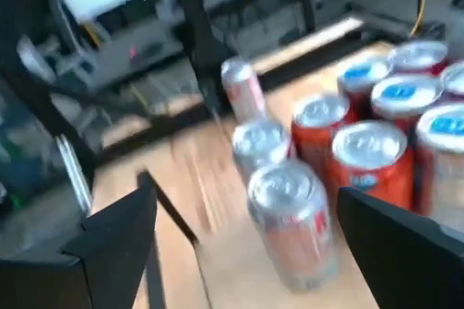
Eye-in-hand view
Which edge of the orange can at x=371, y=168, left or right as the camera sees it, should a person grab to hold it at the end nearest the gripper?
left

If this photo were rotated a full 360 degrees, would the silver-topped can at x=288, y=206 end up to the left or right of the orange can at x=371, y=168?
left

